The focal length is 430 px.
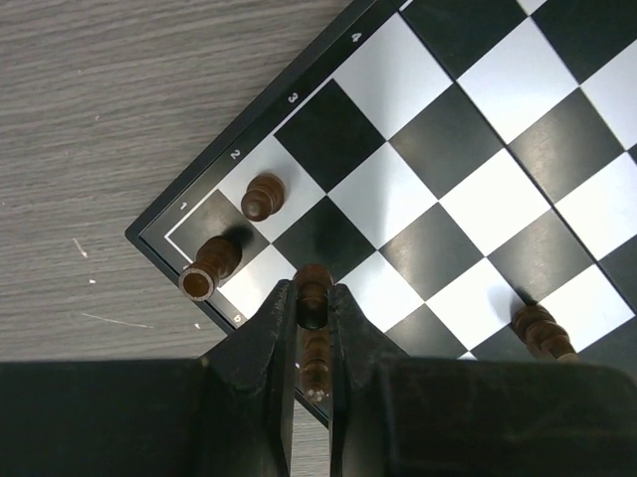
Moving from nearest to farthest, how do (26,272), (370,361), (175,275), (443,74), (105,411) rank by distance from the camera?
(105,411) → (370,361) → (443,74) → (175,275) → (26,272)

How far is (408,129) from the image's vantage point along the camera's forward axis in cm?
16.5

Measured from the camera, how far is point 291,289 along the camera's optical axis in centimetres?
13.6

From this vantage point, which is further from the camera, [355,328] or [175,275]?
[175,275]

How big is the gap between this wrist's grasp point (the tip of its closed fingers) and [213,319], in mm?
65

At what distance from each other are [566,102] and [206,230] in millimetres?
148

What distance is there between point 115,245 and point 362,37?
144 millimetres

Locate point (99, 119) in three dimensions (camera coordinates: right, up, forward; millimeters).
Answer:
(-96, 52, 186)

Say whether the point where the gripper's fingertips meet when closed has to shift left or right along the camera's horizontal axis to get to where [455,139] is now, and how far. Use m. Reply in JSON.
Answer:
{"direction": "right", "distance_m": 0.056}

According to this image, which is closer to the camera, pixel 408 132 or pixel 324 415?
pixel 408 132

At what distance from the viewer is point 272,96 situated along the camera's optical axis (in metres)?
0.165

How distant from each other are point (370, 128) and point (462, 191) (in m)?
0.044

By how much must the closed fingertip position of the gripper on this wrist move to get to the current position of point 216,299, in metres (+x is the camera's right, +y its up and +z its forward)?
(-0.042, -0.008, 0.041)

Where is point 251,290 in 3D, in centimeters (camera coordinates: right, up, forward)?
(-2.9, -2.3, 18.8)

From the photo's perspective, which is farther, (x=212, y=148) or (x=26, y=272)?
(x=26, y=272)

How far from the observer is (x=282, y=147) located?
0.556ft

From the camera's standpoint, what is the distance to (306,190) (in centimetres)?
17.4

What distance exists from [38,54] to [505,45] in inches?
7.36

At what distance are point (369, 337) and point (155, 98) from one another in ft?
0.473

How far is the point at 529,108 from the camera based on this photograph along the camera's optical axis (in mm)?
160

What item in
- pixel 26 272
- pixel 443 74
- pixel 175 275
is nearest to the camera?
pixel 443 74

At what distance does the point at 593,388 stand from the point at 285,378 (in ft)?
0.242

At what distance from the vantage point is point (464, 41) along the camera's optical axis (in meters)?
0.154

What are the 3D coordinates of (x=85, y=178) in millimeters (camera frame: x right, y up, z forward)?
(-106, 27, 194)

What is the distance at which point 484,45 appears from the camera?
0.154 meters

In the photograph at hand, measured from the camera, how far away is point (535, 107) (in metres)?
0.159

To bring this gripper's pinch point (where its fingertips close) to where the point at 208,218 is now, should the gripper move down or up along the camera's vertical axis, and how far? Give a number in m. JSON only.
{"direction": "up", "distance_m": 0.027}
